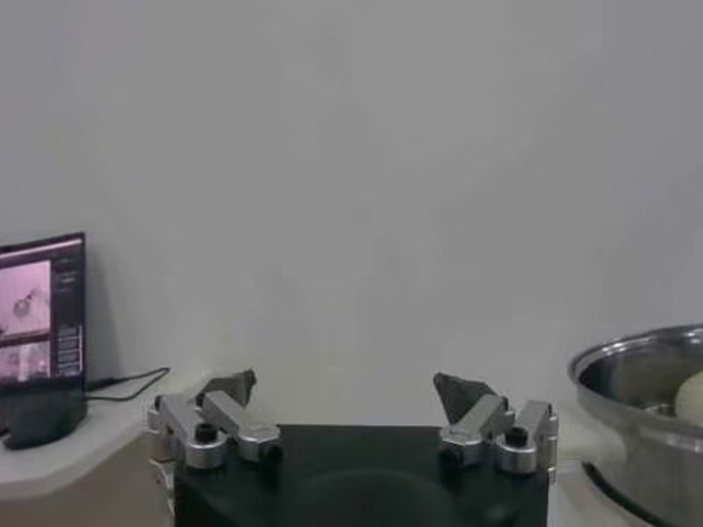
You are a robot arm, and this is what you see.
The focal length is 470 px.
Depth to pixel (463, 221), please.
=> ~67.4 cm.
Depth to pixel (508, 265), please.
=> ~66.6 cm.
Depth to pixel (196, 90), please.
=> ~73.1 cm.
Depth to pixel (148, 72), please.
=> ~74.2 cm.
Depth to pixel (447, 216), please.
=> ~67.7 cm.
Depth to pixel (411, 321), please.
=> ~68.9 cm.
Find the depth of pixel (32, 186).
=> ~77.9 cm.
